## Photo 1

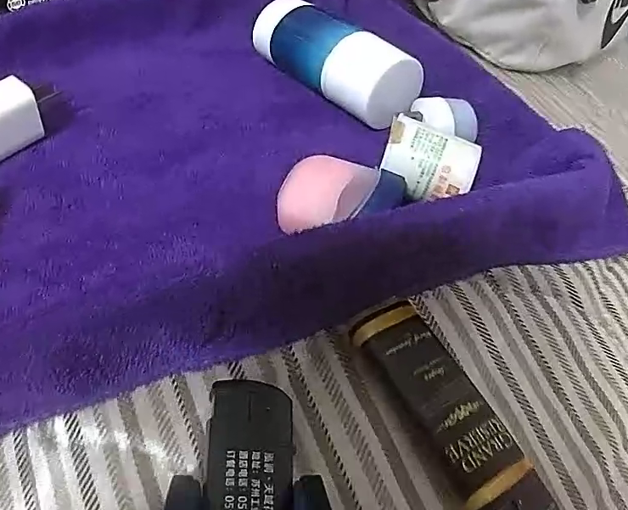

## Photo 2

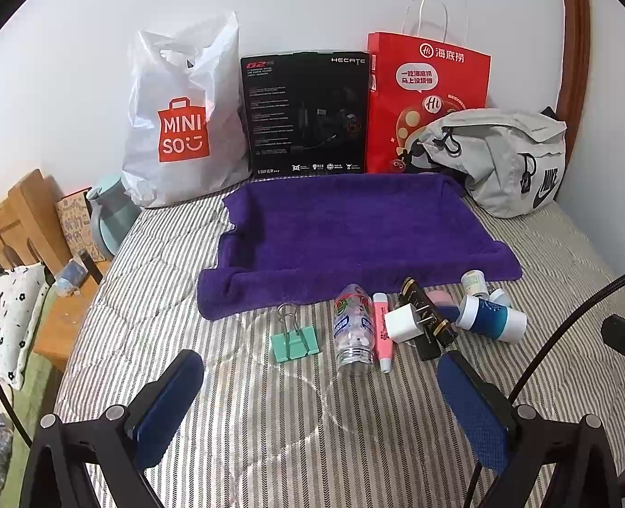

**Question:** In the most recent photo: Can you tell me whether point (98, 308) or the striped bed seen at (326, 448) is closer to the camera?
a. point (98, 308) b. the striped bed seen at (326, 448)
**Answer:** b. the striped bed seen at (326, 448)

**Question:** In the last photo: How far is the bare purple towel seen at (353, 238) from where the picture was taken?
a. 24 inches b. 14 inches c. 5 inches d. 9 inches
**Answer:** b. 14 inches

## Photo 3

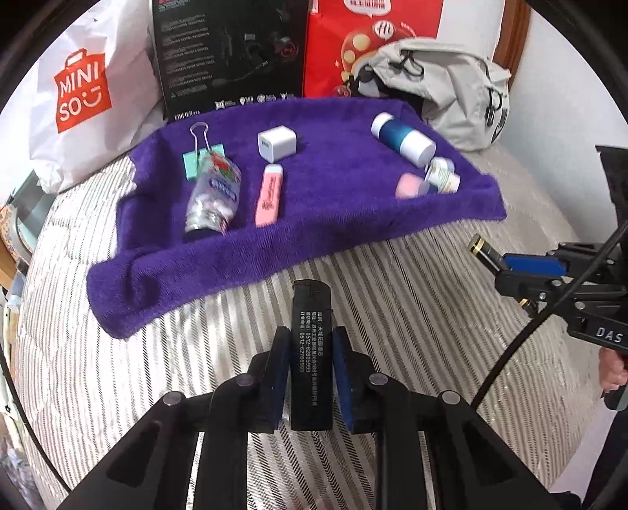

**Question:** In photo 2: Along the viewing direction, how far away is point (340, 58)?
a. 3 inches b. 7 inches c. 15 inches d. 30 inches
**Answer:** c. 15 inches

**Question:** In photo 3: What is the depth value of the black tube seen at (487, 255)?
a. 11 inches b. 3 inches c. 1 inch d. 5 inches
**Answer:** d. 5 inches

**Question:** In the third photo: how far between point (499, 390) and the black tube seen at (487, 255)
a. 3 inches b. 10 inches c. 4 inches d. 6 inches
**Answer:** c. 4 inches

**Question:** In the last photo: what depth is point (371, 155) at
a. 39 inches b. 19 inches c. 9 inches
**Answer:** c. 9 inches

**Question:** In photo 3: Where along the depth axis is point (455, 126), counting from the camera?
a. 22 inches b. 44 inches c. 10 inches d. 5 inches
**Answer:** c. 10 inches

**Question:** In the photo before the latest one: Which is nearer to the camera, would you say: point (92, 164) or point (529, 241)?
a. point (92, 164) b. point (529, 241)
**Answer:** b. point (529, 241)

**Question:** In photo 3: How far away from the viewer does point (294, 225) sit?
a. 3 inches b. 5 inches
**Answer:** b. 5 inches

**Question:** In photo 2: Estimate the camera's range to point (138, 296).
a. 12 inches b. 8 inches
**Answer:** a. 12 inches

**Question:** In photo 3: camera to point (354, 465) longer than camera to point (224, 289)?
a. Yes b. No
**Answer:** b. No

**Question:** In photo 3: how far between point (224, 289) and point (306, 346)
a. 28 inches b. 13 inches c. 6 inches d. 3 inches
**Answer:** d. 3 inches

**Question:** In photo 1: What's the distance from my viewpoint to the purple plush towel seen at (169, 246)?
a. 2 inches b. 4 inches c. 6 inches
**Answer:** c. 6 inches

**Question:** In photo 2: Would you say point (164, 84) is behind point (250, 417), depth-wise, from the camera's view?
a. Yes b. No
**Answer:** a. Yes

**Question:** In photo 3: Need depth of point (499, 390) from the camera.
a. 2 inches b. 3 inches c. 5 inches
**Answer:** c. 5 inches

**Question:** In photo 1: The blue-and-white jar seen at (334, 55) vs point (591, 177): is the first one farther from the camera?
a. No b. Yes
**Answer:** b. Yes

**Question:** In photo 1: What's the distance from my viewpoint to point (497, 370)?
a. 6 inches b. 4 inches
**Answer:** a. 6 inches

